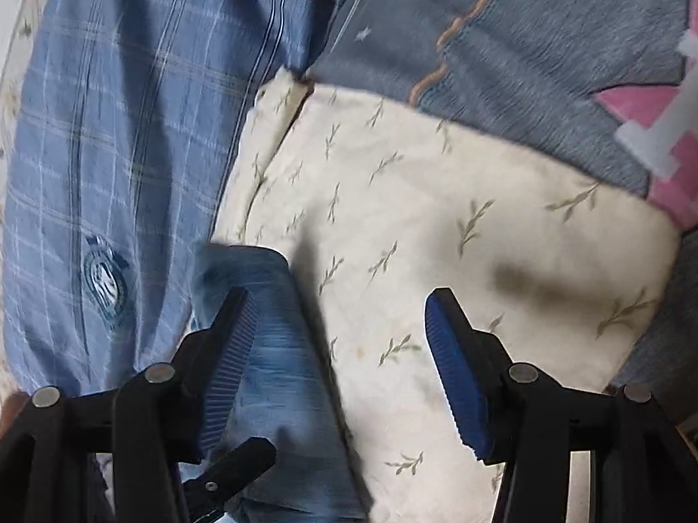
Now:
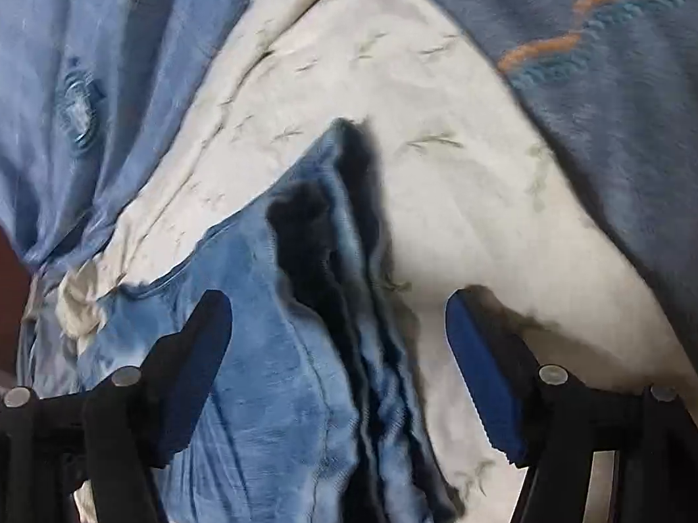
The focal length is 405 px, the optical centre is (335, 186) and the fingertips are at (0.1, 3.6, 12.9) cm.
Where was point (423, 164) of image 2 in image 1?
[385, 178]
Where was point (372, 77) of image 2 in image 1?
[340, 154]
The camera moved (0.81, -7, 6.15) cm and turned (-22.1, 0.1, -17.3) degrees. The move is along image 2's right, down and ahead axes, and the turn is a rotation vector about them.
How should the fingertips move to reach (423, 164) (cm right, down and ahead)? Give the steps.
Same point in image 1: (385, 178)
Lens distortion: small
Corrected for the turn = (385, 178) rotated by (22.1, -0.1, 17.3) degrees = (413, 32)
Shift in y = 32 - 164 = -132 px
Pixels from centre = 32 - 186 = -154 px
Depth = (focal length · move down - pixels from centre · move ahead) / shift = (405 · (-7) - (-154) · 6.15) / (-132) = (-2835 - (-947.1)) / (-132) = -1887.9 / (-132) = 14.3 cm
Right of the camera = (x - centre x) · depth / focal length = (423 - 335) · 14.3 / 405 = 3.1 cm
Down from the camera = (y - centre y) · depth / focal length = (164 - 186) · 14.3 / 405 = -0.8 cm
Offset = (right, down, depth) - fingertips = (3.1, -0.8, 14.3) - (0.1, 3.6, 12.9) = (3.0, -4.4, 1.4) cm
Between the fingers? no
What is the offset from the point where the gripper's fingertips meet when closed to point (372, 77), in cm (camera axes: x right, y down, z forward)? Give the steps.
Same point in image 1: (340, 154)
Lens distortion: small
Corrected for the turn = (340, 154) rotated by (22.1, -0.1, 17.3) degrees = (376, -11)
Shift in y = -11 - 77 = -88 px
Pixels from centre = -11 - 186 = -197 px
Depth = (focal length · move down - pixels from centre · move ahead) / shift = (405 · (-7) - (-197) · 6.15) / (-88) = (-2835 - (-1211.55)) / (-88) = -1623.45 / (-88) = 18.4 cm
Right of the camera = (x - centre x) · depth / focal length = (372 - 335) · 18.4 / 405 = 1.7 cm
Down from the camera = (y - centre y) · depth / focal length = (77 - 186) · 18.4 / 405 = -5.0 cm
Offset = (right, down, depth) - fingertips = (1.7, -5.0, 18.4) - (0.1, 3.6, 12.9) = (1.6, -8.6, 5.5) cm
Between the fingers? no
